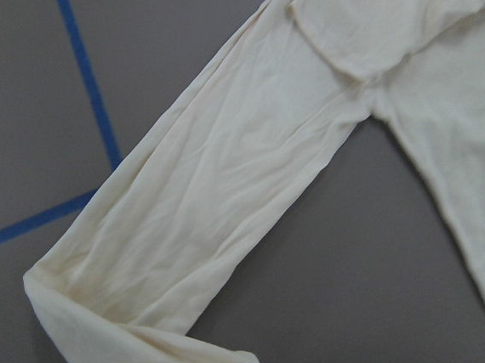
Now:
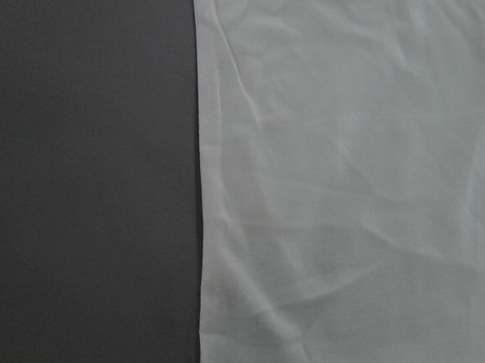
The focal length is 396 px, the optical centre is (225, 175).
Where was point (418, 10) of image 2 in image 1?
out of view
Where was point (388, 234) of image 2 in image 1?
out of view
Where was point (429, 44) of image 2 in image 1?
out of view
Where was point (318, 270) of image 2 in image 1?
out of view
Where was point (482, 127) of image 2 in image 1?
out of view
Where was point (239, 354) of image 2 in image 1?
out of view
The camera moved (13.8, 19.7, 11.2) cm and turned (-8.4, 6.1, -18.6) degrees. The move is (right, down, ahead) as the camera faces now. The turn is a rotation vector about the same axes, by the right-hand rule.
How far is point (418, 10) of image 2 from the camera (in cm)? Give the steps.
Same point in image 1: out of view, so can't triangulate
Depth ≈ 20.0 cm
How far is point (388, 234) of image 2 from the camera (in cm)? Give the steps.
Same point in image 1: out of view, so can't triangulate
Depth ≈ 18.7 cm
